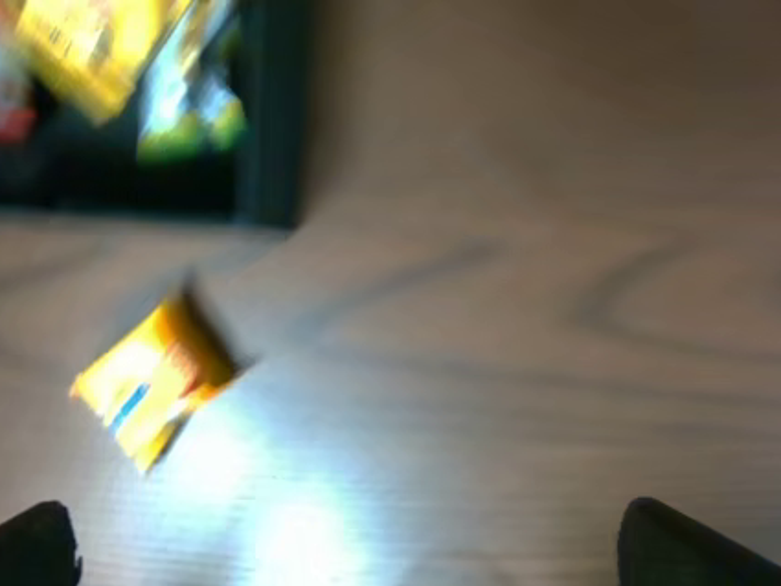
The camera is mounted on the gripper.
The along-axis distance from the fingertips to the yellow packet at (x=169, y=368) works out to 0.18 meters.
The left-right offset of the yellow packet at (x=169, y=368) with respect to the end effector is 0.08 meters left.
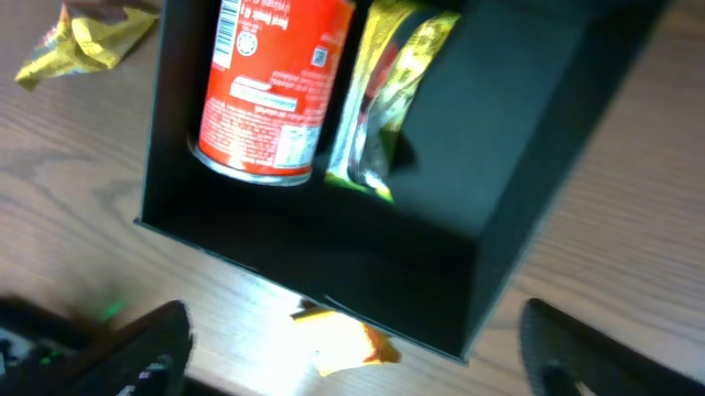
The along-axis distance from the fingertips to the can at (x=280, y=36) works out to 0.11 meters.
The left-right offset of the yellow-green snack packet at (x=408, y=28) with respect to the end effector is 0.03 meters right.
